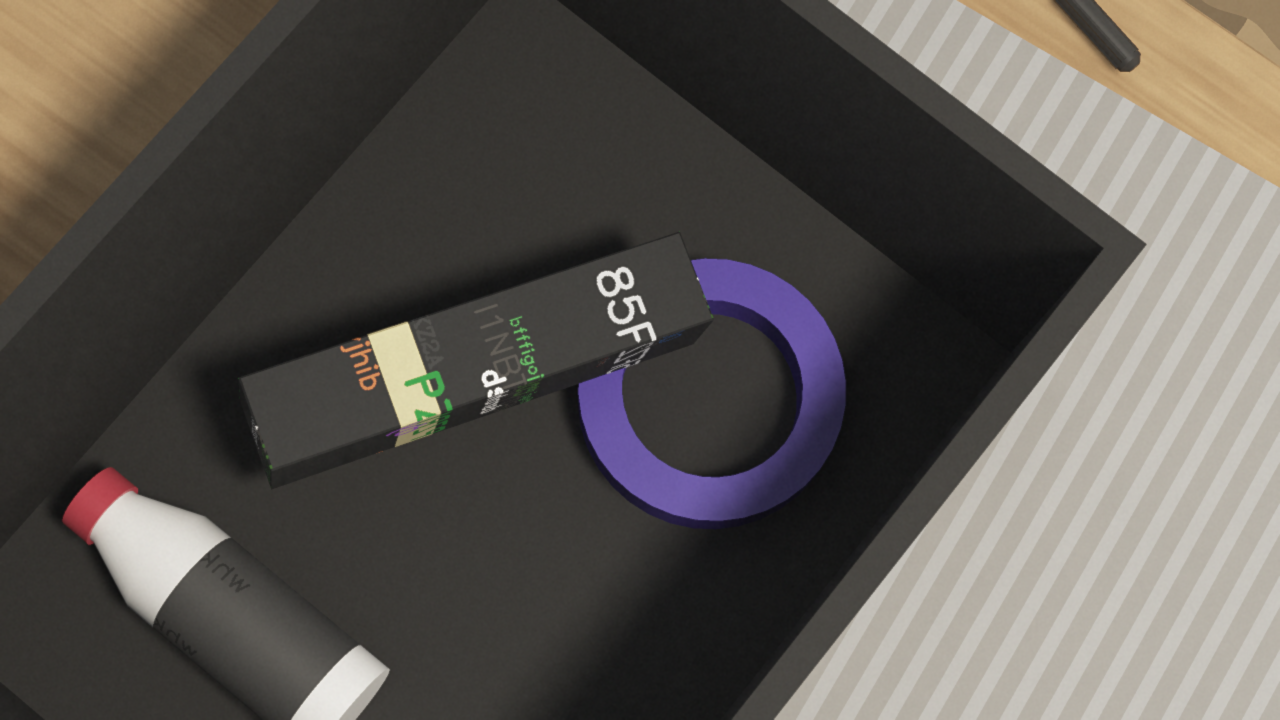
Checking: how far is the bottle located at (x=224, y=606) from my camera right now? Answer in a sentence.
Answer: The camera is separated from the bottle located at (x=224, y=606) by 87.5 centimetres.
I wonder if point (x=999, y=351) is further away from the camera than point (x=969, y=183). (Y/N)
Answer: Y.
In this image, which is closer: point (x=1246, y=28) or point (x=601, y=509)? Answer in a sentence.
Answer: Between point (x=1246, y=28) and point (x=601, y=509), the one more in the foreground is point (x=601, y=509).
